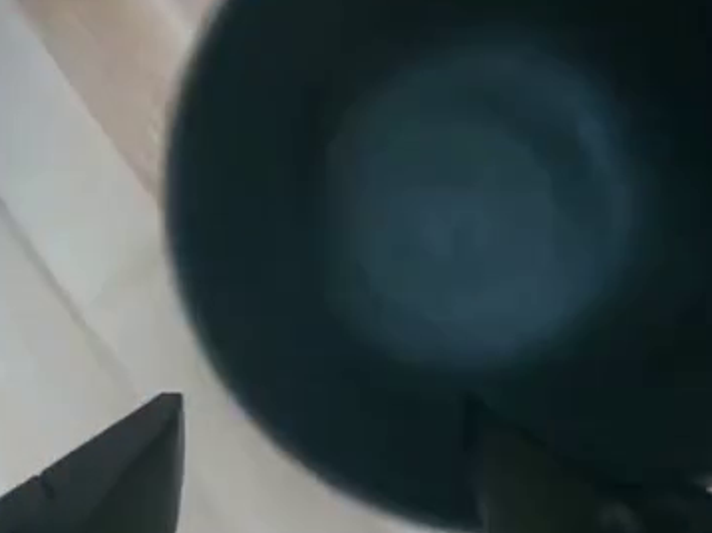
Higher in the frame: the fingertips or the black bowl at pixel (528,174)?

the black bowl at pixel (528,174)

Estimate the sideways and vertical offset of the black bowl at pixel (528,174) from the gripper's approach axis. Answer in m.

0.067 metres right / 0.025 metres up

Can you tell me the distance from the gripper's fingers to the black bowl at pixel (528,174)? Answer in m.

about 0.118 metres

